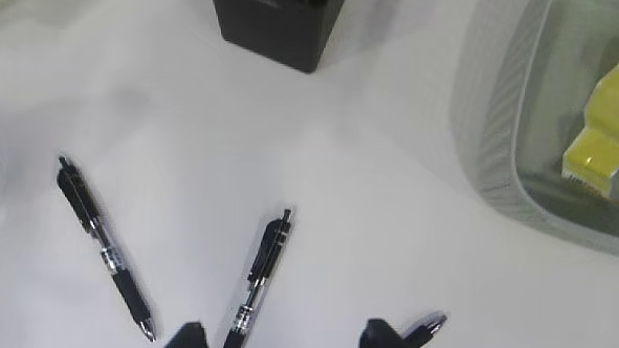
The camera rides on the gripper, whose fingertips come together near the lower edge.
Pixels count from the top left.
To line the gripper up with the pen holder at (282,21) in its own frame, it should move 6 mm right and 57 mm up.
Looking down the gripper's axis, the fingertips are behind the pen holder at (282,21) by 239 mm.
